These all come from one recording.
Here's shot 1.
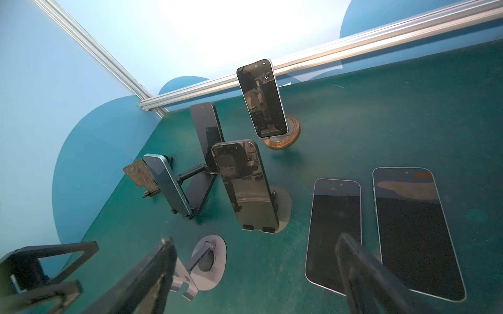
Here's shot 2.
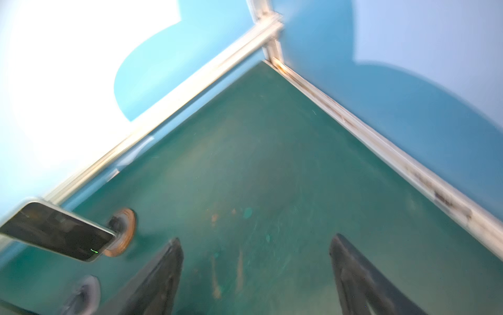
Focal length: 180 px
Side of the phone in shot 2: left.
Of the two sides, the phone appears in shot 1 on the right.
